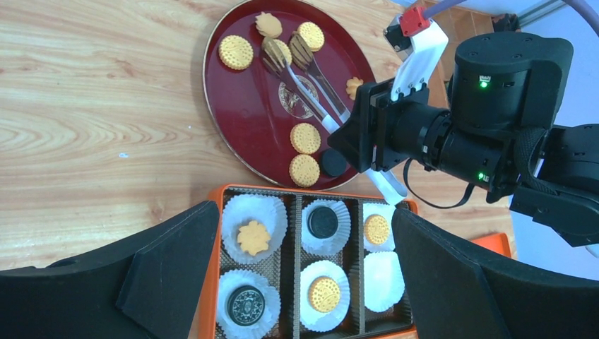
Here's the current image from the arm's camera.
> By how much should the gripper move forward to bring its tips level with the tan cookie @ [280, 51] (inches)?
Looks like 12.7 in.
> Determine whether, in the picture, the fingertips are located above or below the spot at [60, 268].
In the picture, the fingertips are above the spot at [60, 268].
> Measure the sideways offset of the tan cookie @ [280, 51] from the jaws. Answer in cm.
I'd say 3.9 cm left.
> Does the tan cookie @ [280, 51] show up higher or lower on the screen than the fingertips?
The tan cookie @ [280, 51] is higher in the camera image.
